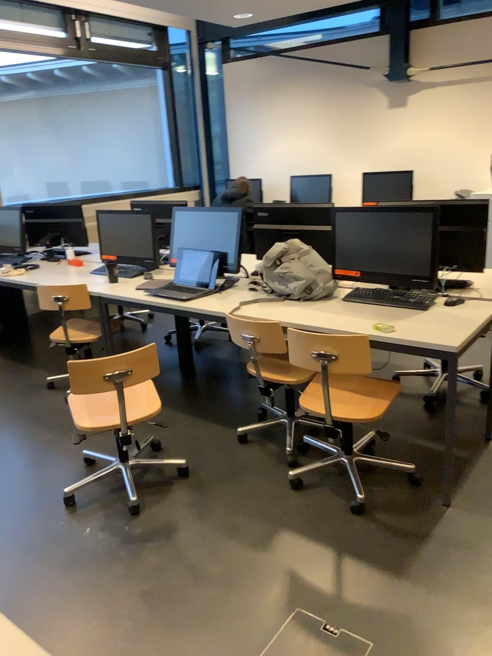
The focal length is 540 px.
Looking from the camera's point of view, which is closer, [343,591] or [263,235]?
[343,591]

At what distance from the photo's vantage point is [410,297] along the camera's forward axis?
2748 mm

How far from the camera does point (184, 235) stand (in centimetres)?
343

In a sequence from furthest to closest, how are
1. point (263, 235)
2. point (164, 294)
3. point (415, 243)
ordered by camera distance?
point (263, 235) > point (164, 294) > point (415, 243)

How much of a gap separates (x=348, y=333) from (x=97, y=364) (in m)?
1.05

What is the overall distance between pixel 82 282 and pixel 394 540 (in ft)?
8.38

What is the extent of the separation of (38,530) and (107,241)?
2.25 m

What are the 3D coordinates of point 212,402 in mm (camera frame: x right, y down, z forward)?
(-205, 517, 3457)

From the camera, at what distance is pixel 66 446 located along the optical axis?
308cm

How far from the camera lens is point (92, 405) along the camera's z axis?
2.50 metres

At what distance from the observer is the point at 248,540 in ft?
7.23

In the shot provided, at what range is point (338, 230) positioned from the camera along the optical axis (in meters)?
2.93

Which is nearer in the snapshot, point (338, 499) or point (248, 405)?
point (338, 499)

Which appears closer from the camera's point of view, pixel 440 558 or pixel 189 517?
pixel 440 558

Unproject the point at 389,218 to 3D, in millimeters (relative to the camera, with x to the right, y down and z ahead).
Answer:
(711, -507, 2680)

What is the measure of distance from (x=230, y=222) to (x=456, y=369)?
1527 mm

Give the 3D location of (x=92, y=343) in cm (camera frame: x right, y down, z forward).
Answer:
(-100, 15, 358)

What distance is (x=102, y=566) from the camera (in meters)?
2.11

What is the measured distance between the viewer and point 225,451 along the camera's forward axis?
289 cm

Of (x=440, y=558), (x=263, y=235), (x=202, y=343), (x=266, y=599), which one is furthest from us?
(x=202, y=343)

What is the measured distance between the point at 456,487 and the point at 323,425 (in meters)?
0.75

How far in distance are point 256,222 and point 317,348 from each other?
1.57m

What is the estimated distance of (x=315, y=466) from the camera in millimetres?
2607
